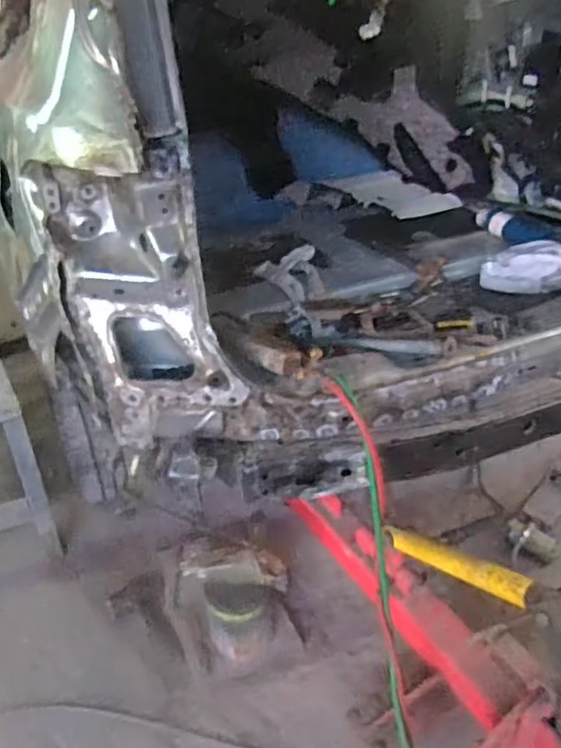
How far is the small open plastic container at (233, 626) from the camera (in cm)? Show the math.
Edges: (237, 583), (237, 662)
Physical size ≈ 19.3 cm
Size in the image = 662 - 583 = 79 px
Focal length ≈ 630 px
Distance = focal length · physical size / size in the image = 630 · 19.3 / 79 = 153.9 cm
